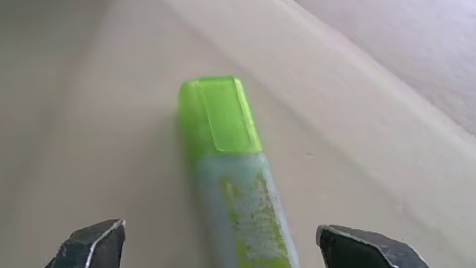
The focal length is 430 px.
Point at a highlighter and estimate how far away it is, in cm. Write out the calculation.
Position in the image: (254, 253)
Edge pixels: (213, 253), (289, 235)
Span in the image = sqrt((289 - 213)**2 + (253 - 235)**2) = 78 px
Real span ~ 2.3 cm
Depth = focal length * real span / span in the image = 430 * 2.3 / 78 = 12.7 cm
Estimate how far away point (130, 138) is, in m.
0.148
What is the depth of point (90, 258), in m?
0.074
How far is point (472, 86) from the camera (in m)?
0.182
